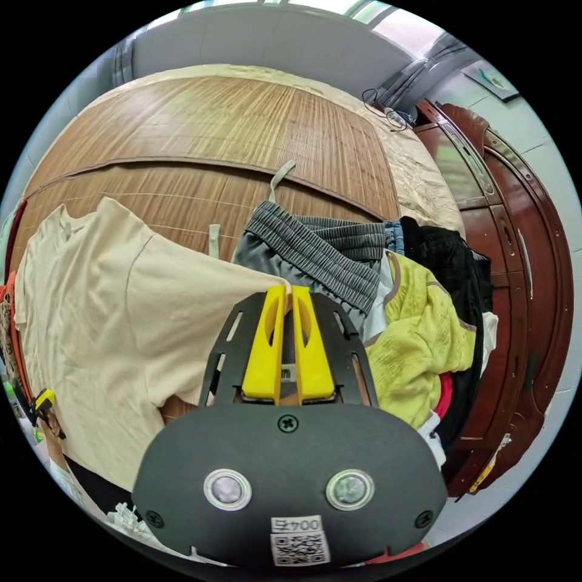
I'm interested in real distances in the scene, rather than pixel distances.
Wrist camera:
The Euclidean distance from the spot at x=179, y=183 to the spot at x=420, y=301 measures 44.2 centimetres.
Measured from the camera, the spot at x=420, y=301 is 22.0 centimetres away.
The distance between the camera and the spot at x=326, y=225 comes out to 24.3 centimetres.
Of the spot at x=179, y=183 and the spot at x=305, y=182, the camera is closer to the spot at x=179, y=183.
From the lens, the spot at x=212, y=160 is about 23.0 centimetres away.
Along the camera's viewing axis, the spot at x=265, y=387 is 6.1 centimetres out.
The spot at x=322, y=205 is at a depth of 28.7 centimetres.
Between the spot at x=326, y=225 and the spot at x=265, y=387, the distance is 24.0 centimetres.
